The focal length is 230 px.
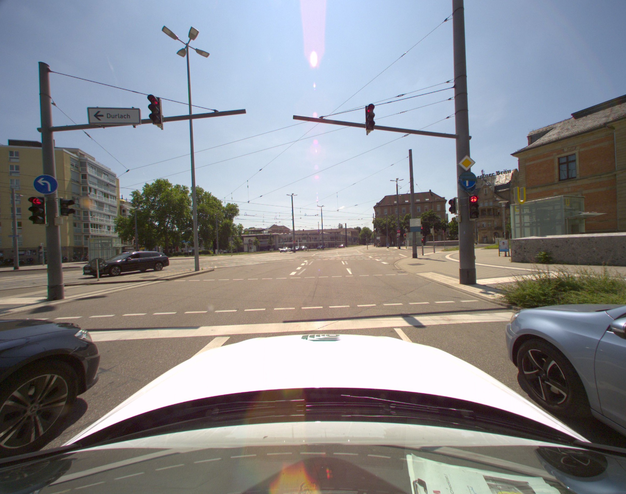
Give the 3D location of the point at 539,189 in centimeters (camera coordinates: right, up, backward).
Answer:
(2391, 600, -2524)

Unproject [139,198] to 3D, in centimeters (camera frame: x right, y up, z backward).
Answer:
(-4565, 1203, -6009)

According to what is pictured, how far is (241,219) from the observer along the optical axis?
31237 millimetres

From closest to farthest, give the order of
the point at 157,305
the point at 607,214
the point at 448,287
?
the point at 157,305
the point at 448,287
the point at 607,214

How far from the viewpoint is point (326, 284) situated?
9469 millimetres

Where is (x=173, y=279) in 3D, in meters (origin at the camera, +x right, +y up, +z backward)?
(-7.08, -1.64, -11.55)

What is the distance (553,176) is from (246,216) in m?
33.4

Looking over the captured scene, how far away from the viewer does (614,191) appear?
2082 centimetres

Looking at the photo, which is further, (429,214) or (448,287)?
(429,214)

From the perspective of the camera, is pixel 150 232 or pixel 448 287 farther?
pixel 150 232

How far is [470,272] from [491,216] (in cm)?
8380

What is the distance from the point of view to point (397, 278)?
1064 centimetres

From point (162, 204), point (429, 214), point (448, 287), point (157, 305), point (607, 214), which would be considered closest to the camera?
point (157, 305)

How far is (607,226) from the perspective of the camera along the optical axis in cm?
2125

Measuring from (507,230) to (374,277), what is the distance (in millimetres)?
13338

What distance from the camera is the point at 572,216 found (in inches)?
662

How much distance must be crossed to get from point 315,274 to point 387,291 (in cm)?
566

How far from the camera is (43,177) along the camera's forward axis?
721 centimetres

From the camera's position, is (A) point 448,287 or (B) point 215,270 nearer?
(A) point 448,287

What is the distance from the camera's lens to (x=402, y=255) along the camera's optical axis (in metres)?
27.4

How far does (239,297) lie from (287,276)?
5297 mm

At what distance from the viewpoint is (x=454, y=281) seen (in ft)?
29.9

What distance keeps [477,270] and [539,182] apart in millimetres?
22680
